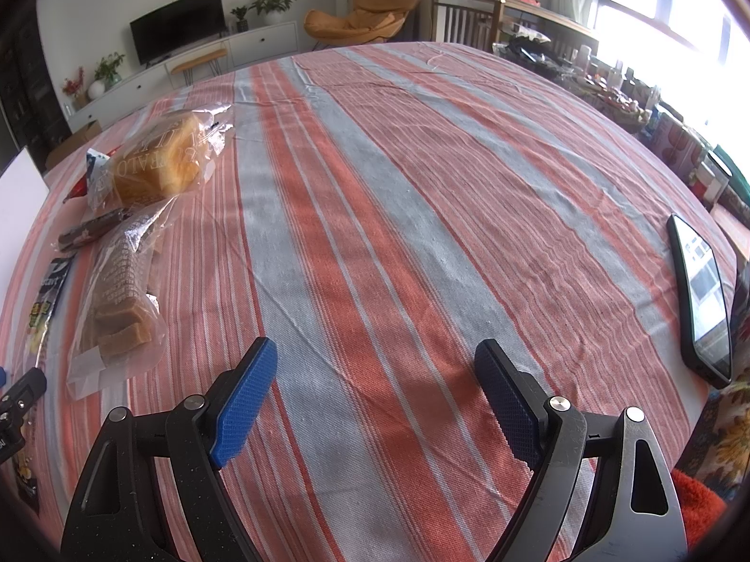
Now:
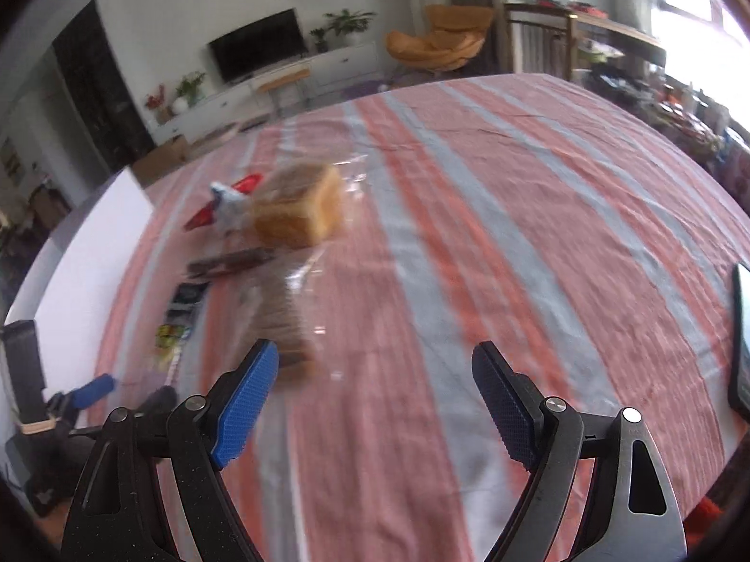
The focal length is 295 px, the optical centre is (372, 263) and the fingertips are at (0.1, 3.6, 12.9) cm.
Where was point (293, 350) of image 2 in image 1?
[122, 313]
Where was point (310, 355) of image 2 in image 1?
[138, 318]
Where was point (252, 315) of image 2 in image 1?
[96, 280]
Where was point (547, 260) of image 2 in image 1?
[429, 199]
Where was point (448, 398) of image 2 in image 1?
[293, 365]
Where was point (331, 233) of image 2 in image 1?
[186, 186]
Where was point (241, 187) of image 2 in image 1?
[115, 151]
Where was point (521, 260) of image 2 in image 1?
[395, 199]
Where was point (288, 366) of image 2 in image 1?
[119, 332]
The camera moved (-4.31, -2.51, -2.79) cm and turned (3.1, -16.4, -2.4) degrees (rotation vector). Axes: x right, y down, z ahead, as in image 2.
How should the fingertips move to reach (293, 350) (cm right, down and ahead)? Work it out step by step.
In image 1: (122, 313)
Lens distortion: too large to triangulate
Depth ≈ 16.0 cm
Right of the camera ≈ -4.5 cm
Down from the camera ≈ 5.0 cm
From the fingertips = (right, down, depth) − fingertips = (-4.5, 5.0, 16.0) − (0.1, 3.6, 12.9) = (-4.6, 1.4, 3.1) cm
Between the fingers? no
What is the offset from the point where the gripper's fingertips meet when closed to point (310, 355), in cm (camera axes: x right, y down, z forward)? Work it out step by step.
In image 1: (138, 318)
Lens distortion: too large to triangulate
Depth ≈ 16.3 cm
Right of the camera ≈ -3.6 cm
Down from the camera ≈ 5.3 cm
From the fingertips = (right, down, depth) − fingertips = (-3.6, 5.3, 16.3) − (0.1, 3.6, 12.9) = (-3.7, 1.7, 3.4) cm
Between the fingers? no
